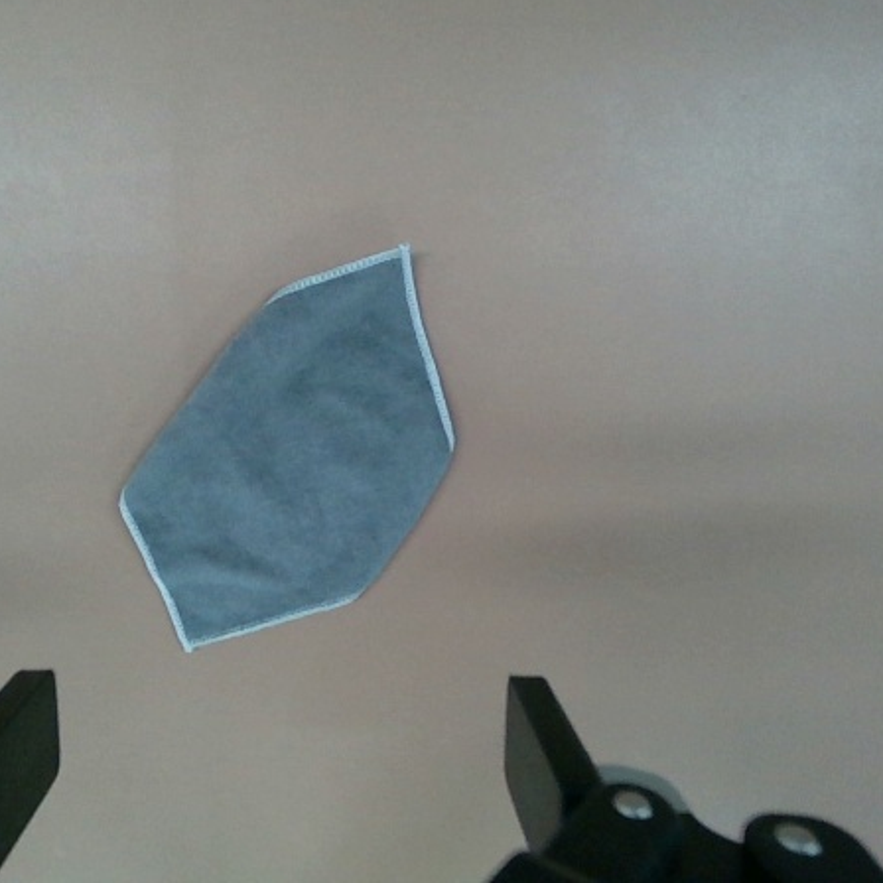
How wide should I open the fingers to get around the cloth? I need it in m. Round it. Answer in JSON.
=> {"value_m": 0.25}
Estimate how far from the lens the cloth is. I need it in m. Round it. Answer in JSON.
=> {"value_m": 0.55}
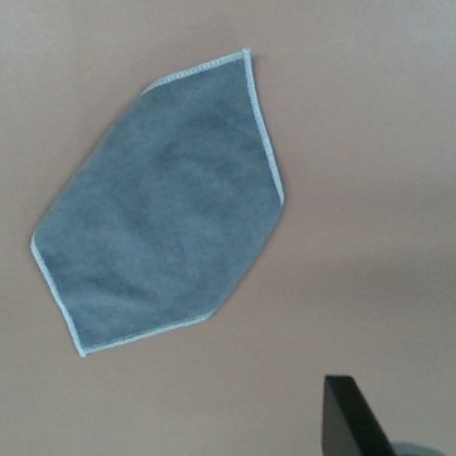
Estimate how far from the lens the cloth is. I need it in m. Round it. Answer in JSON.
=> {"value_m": 0.55}
